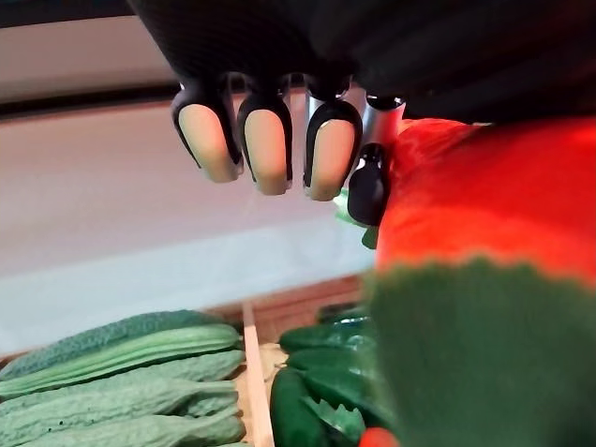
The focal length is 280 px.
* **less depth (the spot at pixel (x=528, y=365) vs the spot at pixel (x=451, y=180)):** The spot at pixel (x=528, y=365).
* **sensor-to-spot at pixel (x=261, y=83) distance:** 8.6 cm.
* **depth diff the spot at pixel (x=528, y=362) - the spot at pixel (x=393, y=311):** -2.6 cm.
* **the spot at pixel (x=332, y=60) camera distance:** 7.0 cm.
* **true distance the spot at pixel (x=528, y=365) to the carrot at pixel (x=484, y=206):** 3.9 cm.
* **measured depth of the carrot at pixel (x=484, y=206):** 7.5 cm.
